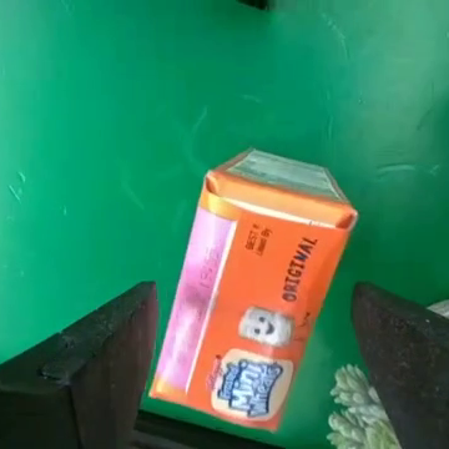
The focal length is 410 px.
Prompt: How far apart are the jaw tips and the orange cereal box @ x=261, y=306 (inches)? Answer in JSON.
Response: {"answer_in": 0.1}

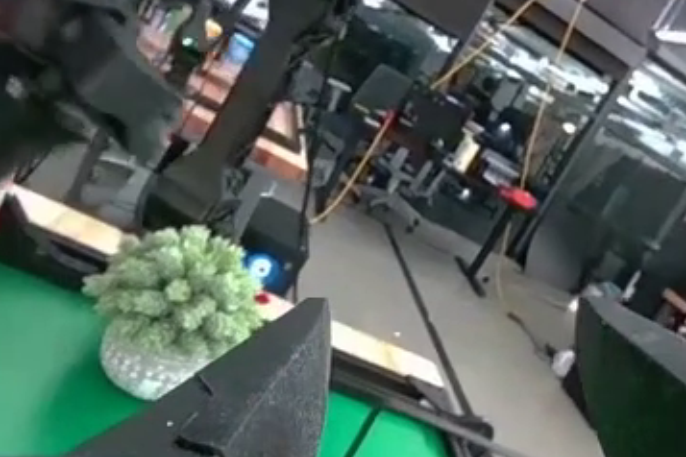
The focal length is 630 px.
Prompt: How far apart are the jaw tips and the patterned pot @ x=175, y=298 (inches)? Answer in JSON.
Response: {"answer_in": 16.8}

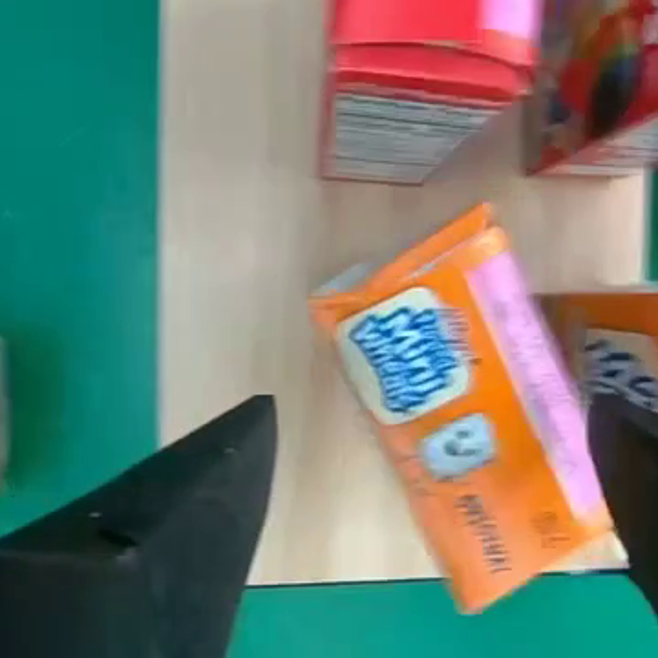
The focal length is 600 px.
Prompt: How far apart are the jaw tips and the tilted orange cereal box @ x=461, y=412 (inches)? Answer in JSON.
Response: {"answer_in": 0.3}

